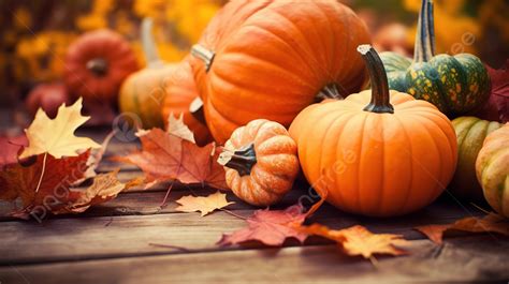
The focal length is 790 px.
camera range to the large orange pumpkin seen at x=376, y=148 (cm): 77.4
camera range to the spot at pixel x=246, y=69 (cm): 93.1
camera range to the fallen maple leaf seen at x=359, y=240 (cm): 72.5
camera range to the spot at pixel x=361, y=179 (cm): 77.9
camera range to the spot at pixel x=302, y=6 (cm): 95.0
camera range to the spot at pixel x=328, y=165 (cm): 79.5
